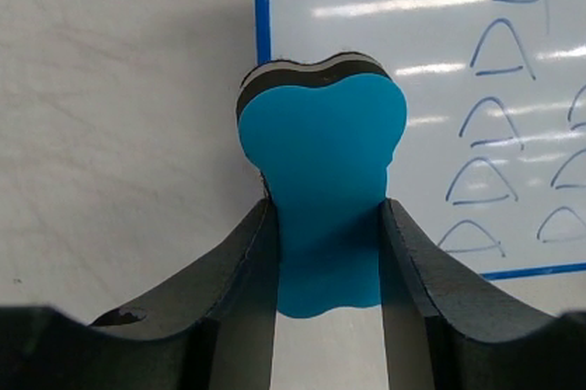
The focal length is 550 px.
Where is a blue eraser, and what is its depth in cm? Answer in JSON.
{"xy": [320, 125], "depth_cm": 13.4}
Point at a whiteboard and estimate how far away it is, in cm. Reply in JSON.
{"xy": [572, 20], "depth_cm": 23.8}
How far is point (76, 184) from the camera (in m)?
0.309
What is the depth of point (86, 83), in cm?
32.0
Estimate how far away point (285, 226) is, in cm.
14.3
